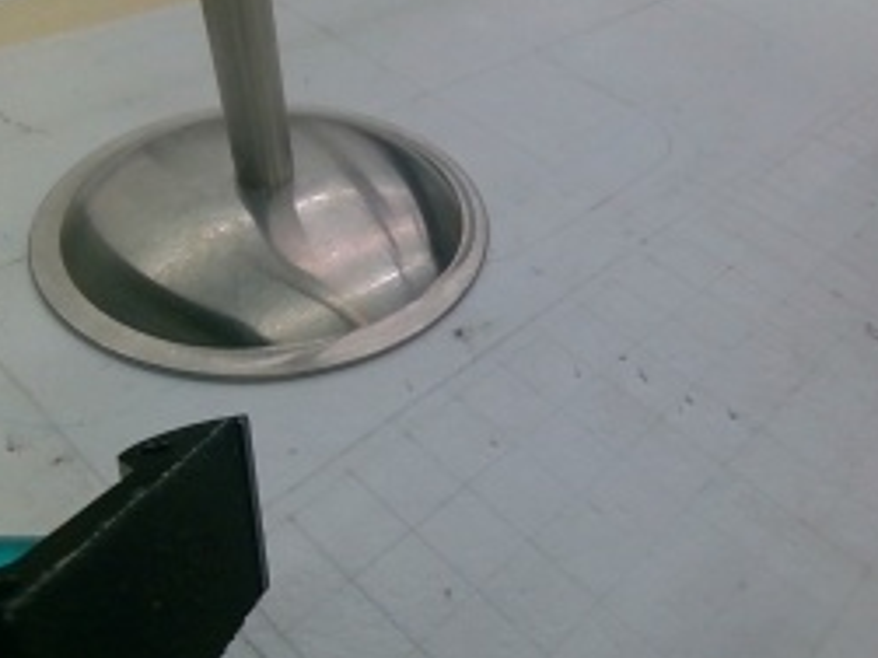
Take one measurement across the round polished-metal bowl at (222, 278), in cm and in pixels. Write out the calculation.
True span ≈ 14.4 cm
Opposite edges: (33, 243), (484, 243)
Span in pixels = 484 − 33 = 451 px
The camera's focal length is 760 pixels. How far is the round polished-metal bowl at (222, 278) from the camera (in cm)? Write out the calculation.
Depth = focal length × true span ÷ span in pixels = 760 × 14.4 ÷ 451 = 24.3 cm
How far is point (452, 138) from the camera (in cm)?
31.5
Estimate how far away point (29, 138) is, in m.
0.277
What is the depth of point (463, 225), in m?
0.274
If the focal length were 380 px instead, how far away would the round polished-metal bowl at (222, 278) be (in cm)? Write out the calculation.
Depth = focal length × true span ÷ span in pixels = 380 × 14.4 ÷ 451 = 12.1 cm
